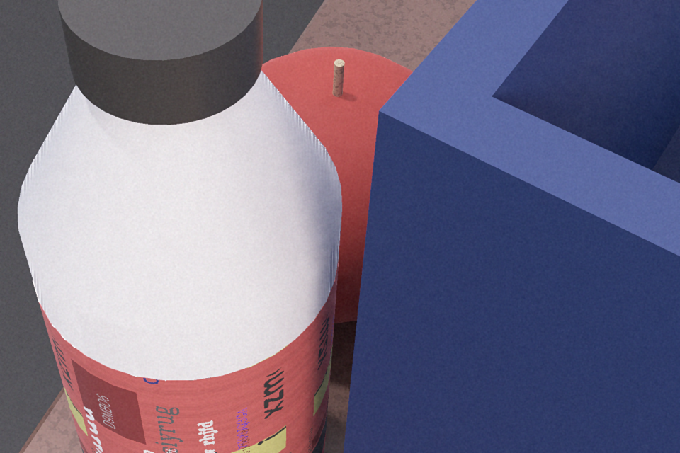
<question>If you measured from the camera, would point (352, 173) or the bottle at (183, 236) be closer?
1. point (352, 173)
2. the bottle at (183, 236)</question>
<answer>2</answer>
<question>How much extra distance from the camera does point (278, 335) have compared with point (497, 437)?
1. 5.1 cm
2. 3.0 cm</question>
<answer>2</answer>
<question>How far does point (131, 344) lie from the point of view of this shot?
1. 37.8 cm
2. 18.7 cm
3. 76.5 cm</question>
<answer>2</answer>
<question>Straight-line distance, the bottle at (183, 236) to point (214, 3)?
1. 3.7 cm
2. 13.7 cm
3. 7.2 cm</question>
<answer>1</answer>
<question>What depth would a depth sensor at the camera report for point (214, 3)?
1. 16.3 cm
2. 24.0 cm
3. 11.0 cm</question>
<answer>1</answer>
